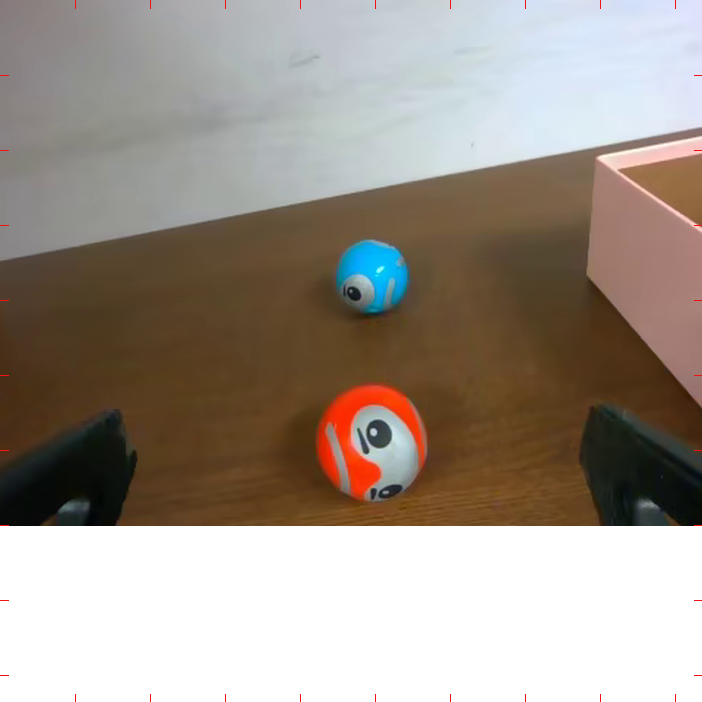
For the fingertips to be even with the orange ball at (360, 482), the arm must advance nine centimetres.
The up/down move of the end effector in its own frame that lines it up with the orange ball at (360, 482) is twelve centimetres down.
